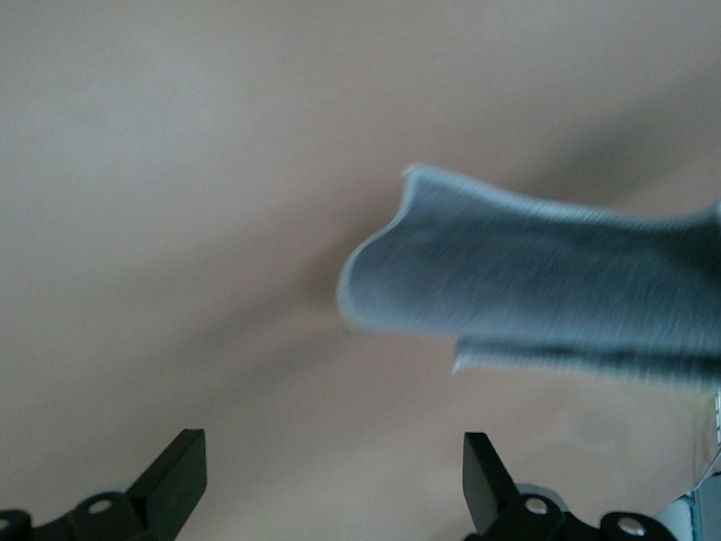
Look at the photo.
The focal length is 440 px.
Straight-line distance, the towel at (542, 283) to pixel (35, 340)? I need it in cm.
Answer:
roughly 44.3 cm
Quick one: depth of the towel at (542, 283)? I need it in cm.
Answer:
roughly 30.4 cm
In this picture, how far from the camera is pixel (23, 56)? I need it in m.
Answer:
roughly 0.352 m
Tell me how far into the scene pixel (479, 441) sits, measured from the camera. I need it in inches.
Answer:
roughly 5.5 in
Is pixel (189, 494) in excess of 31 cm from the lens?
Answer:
nope
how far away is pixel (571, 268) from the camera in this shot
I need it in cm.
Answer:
roughly 30.7 cm
